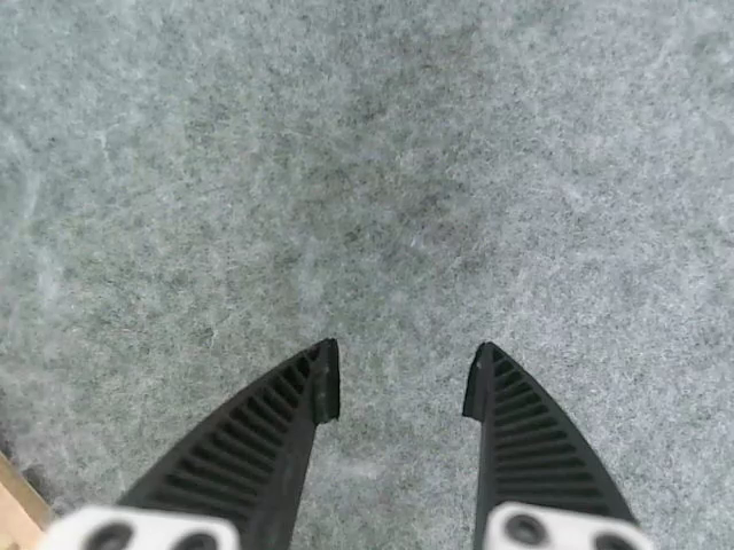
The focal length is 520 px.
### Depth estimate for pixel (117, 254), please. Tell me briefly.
Its depth is about 18.0 cm.

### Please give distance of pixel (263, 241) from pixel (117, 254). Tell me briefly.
Roughly 5.0 cm in a straight line.

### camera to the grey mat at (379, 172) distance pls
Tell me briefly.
That's 18.3 cm.

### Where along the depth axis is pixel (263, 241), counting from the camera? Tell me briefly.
Looks like 18.2 cm.

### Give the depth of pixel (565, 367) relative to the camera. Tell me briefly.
The depth is 18.6 cm.

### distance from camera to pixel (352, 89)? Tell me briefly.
18.1 cm.

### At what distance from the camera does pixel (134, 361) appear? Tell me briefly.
Around 18.1 cm.

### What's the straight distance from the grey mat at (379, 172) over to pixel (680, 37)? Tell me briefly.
Best guess: 11.7 cm.

